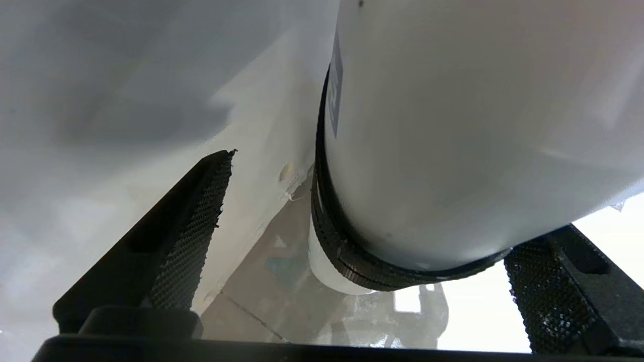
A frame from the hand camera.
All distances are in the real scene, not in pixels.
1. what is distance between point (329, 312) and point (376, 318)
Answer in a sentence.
The vector from point (329, 312) to point (376, 318) has a length of 3.9 cm.
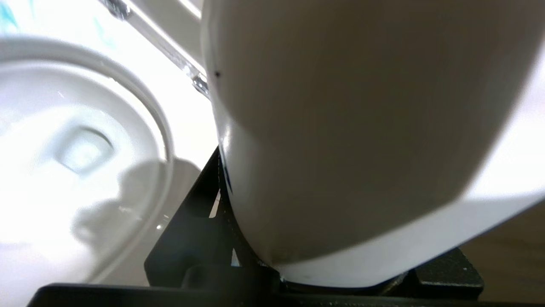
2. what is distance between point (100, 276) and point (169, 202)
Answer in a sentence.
The vector from point (100, 276) to point (169, 202) has a length of 12.8 cm.
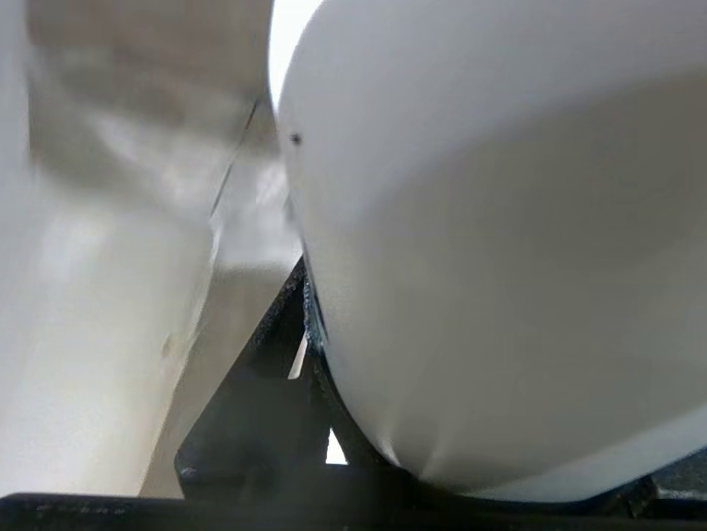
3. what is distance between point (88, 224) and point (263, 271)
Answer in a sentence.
The vector from point (88, 224) to point (263, 271) has a length of 13.7 cm.
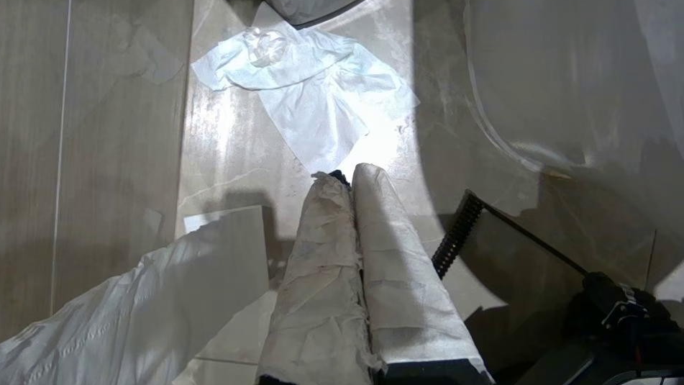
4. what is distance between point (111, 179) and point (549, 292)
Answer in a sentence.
The vector from point (111, 179) to point (549, 292) has a length of 54.3 cm.
